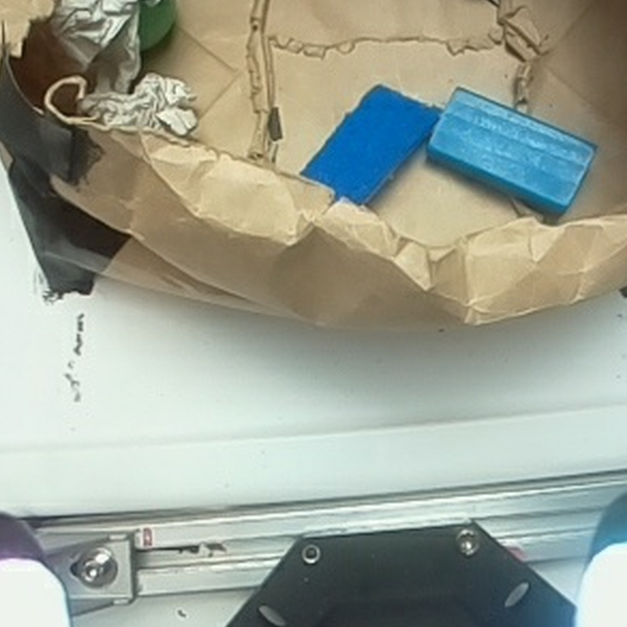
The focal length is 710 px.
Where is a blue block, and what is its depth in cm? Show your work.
Location: (503, 148)
Edge pixels: (442, 119), (581, 184)
Span in the image = √((581 − 442)² + (184 − 119)²) = 153 px
Real span ≈ 6.1 cm
Depth = focal length × real span ÷ span in the image = 710 × 6.1 ÷ 153 = 28.3 cm
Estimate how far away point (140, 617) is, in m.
0.284
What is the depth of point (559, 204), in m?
0.275
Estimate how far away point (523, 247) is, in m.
0.185
